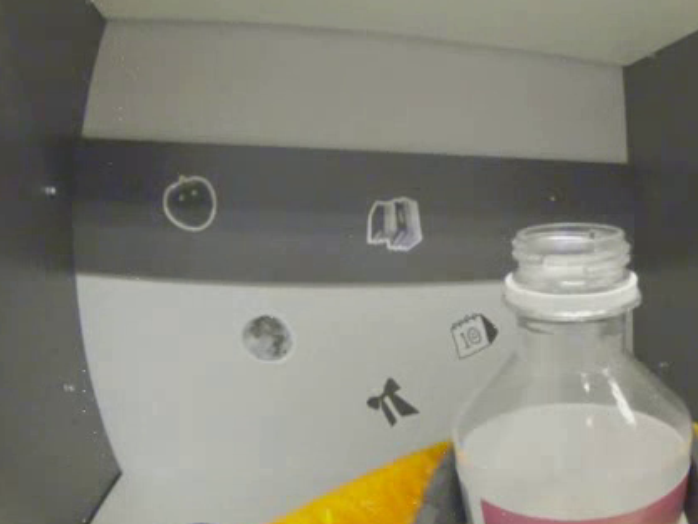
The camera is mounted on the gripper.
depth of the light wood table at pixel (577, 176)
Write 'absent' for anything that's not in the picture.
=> absent
